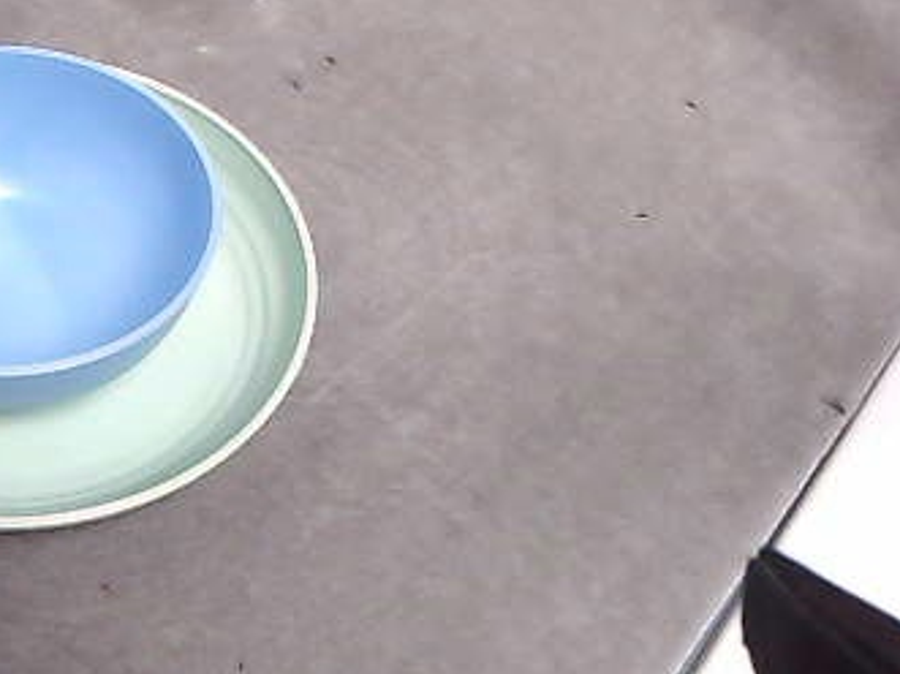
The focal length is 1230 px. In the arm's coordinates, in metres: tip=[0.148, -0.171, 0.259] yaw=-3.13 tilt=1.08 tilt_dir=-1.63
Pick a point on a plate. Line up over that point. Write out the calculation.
Plate: at (235, 332)
Spot straight below the gripper: below the image
Error right in the image: about 0.006 m
Error up in the image: about 0.216 m
Image right, in the arm's axes = (cos(yaw), sin(yaw)) = (cos(-3.13), sin(-3.13)) = (-1.000, -0.012)
Image up, in the arm's axes = (-sin(yaw), cos(yaw)) = (0.012, -1.000)
Move = error right * image right + error up * image up = 0.006 * (-1.000, -0.012) + 0.216 * (0.012, -1.000) = (-0.003, -0.216) m
Goal = tip + move = (0.148, -0.171) + (-0.003, -0.216) = (0.145, -0.387) m
Distance to move = sqrt((-0.003)^2 + (-0.216)^2) = 0.216 m
Lined up to begin with (within 0.02 m)? 0.216 >= 0.02, so no
